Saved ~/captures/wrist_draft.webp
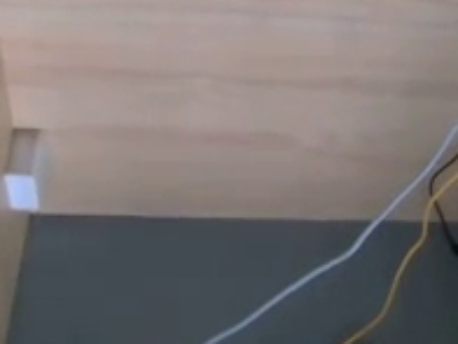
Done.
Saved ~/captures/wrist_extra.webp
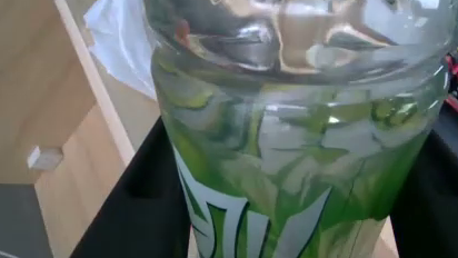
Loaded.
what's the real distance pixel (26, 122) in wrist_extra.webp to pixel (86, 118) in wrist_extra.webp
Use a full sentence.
A string stretched from pixel (26, 122) in wrist_extra.webp to pixel (86, 118) in wrist_extra.webp would measure 0.192 m.
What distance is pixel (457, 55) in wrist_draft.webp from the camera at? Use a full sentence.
Pixel (457, 55) in wrist_draft.webp sits 1.047 m from the camera.
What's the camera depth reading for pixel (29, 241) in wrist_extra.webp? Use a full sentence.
The z-distance from the camera to pixel (29, 241) in wrist_extra.webp is 1.356 m.
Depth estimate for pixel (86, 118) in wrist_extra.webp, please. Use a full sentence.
The depth at pixel (86, 118) in wrist_extra.webp is 1.394 m.
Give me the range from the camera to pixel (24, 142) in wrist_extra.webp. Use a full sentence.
Measured from the camera, pixel (24, 142) in wrist_extra.webp is 1.335 m away.
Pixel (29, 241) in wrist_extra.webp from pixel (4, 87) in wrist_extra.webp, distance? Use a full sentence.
The real-world distance between pixel (29, 241) in wrist_extra.webp and pixel (4, 87) in wrist_extra.webp is approximately 0.556 m.
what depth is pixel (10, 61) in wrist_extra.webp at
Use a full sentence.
Pixel (10, 61) in wrist_extra.webp is at a depth of 1.098 m.
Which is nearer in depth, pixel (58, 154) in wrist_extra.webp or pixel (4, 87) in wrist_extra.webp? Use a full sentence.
From the camera's viewpoint, the closer of pixel (58, 154) in wrist_extra.webp and pixel (4, 87) in wrist_extra.webp is pixel (4, 87) in wrist_extra.webp.
